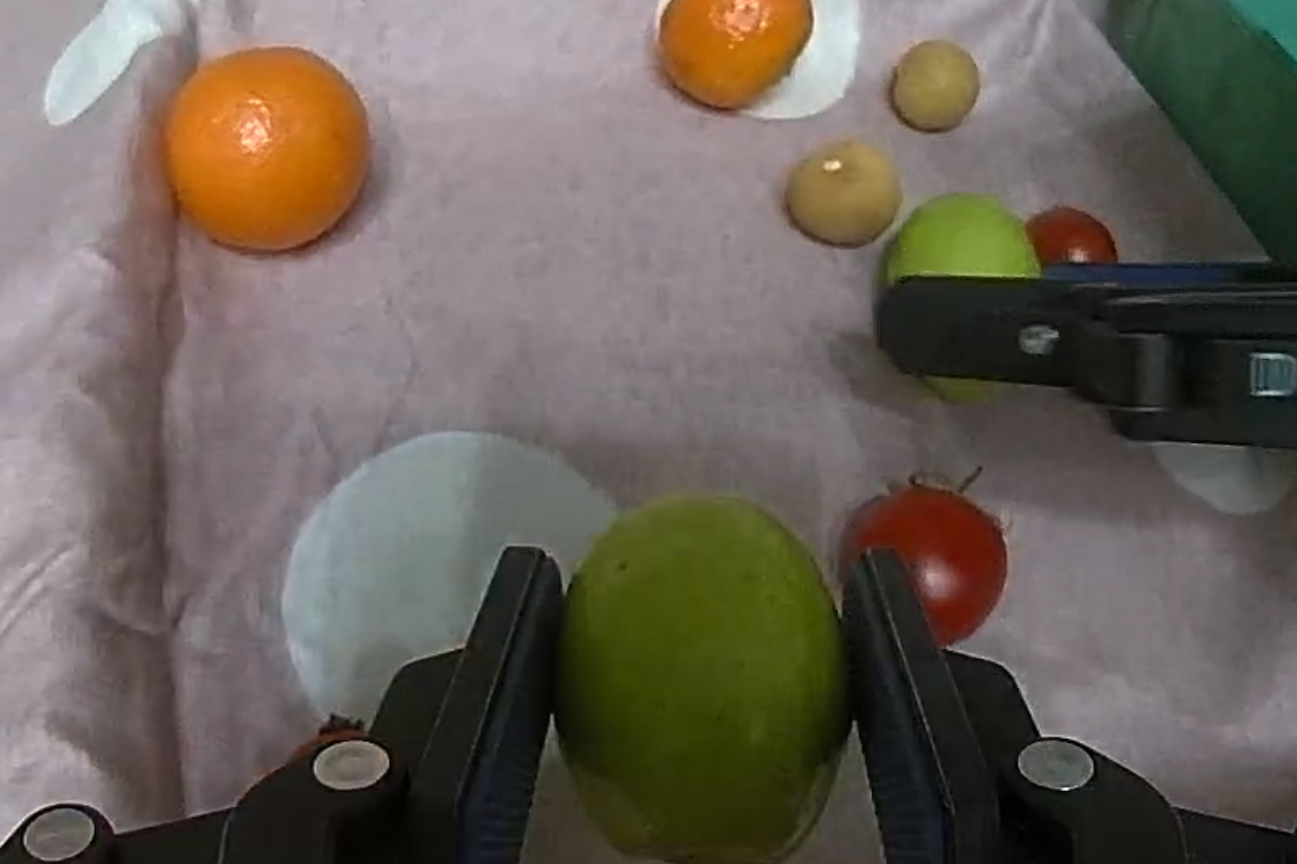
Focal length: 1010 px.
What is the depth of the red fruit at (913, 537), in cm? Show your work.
Actual size ≈ 3.1 cm
Edge pixels: (868, 503), (996, 602)
Size in the image = √((996 - 868)² + (602 - 503)²) = 162 px
Distance = focal length × actual size / size in the image = 1010 × 3.1 / 162 = 19.3 cm
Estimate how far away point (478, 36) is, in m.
0.262
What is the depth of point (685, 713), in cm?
9.5
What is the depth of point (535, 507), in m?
0.190
